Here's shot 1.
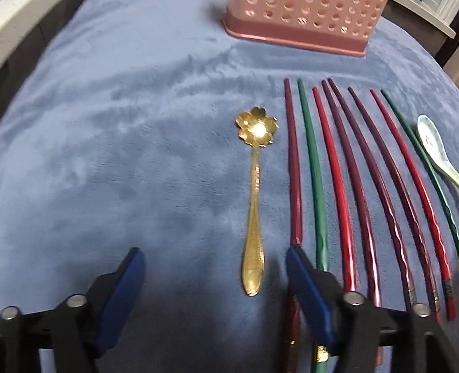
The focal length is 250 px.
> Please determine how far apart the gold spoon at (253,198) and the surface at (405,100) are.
approximately 24.0 centimetres
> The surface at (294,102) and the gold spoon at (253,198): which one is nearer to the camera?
the gold spoon at (253,198)
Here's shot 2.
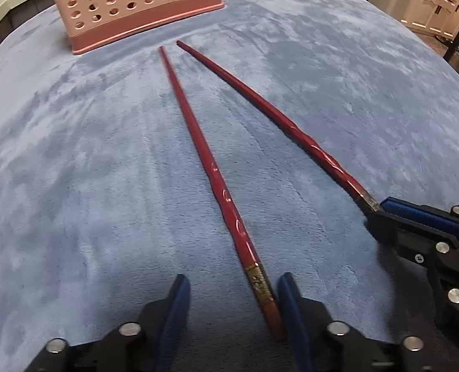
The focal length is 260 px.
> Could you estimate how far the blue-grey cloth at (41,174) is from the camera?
approximately 14.4 centimetres
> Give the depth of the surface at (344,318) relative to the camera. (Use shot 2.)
approximately 11.0 centimetres
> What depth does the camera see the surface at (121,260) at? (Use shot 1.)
approximately 12.4 centimetres
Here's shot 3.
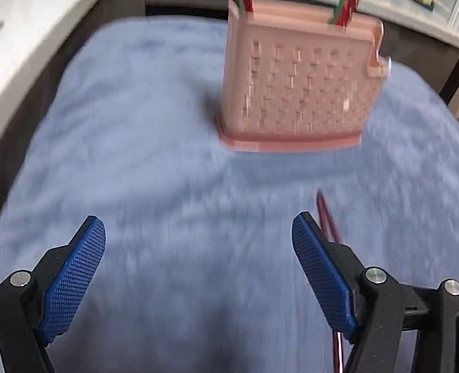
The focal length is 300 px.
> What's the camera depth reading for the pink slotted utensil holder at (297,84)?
approximately 26.8 centimetres
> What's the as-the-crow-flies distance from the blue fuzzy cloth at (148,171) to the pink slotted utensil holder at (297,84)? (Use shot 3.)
approximately 17.0 centimetres
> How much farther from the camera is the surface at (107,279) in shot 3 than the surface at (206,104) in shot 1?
3.2 centimetres
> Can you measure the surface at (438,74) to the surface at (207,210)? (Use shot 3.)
approximately 122.1 centimetres
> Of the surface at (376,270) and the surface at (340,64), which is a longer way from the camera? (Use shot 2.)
the surface at (340,64)
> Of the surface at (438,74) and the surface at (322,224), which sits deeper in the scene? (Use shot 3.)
the surface at (438,74)
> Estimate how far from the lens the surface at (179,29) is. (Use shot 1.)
approximately 23.2 centimetres
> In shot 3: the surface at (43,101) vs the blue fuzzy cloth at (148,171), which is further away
the surface at (43,101)
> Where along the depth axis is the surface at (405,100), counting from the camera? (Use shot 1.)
approximately 23.7 centimetres
